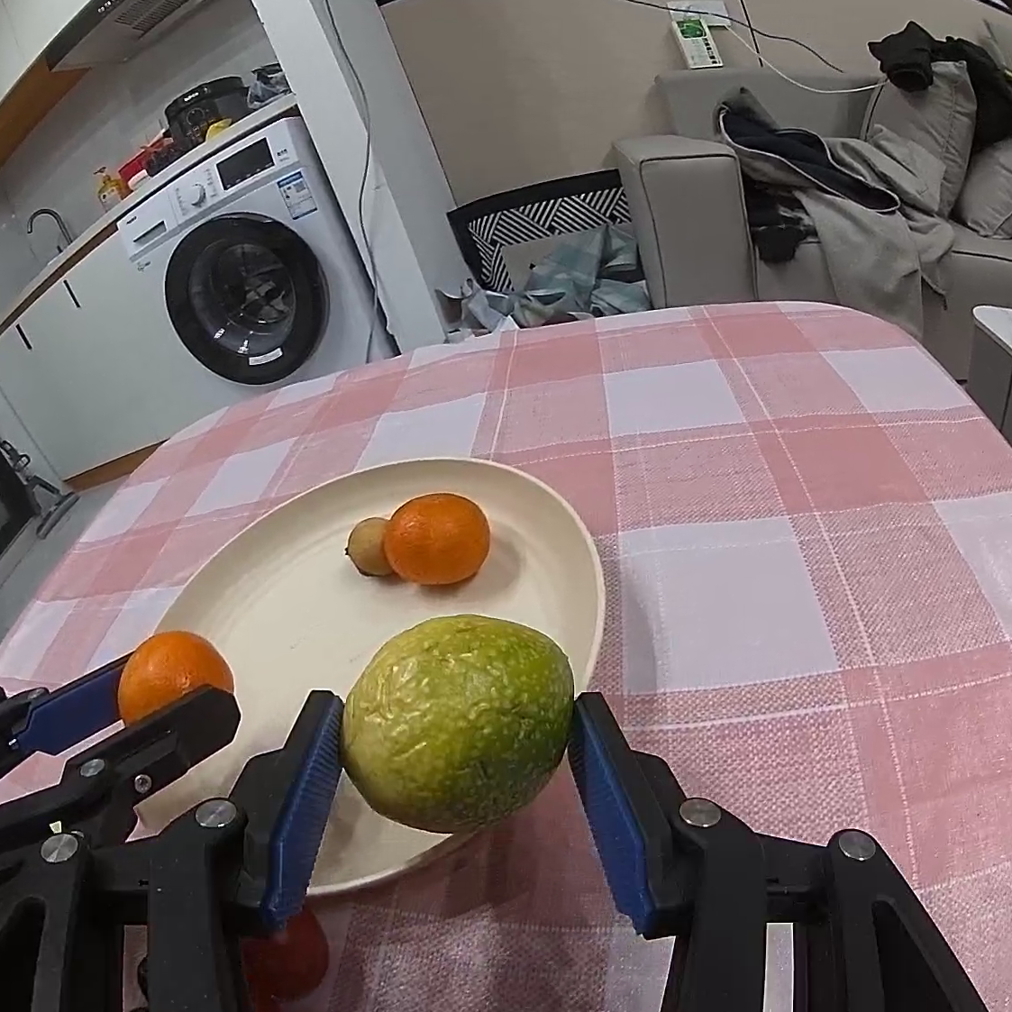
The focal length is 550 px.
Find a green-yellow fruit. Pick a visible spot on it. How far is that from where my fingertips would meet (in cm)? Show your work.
Where the fingertips would meet: at (459, 723), depth: about 12.9 cm
Green-yellow fruit: at (457, 720), depth: about 9.6 cm
Forward = object depth - fingertip depth = 9.6 - 12.9 = -3.3 cm
Right of the fingertips: about -0.1 cm
Down from the fingertips: about -1.0 cm
Distance = sqrt(forward^2 + right^2 + down^2) = sqrt((-3.3)^2 + (-0.1)^2 + (-1.0)^2) = 3.4 cm
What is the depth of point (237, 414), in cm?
49.3
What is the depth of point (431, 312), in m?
1.241
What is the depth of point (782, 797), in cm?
12.4
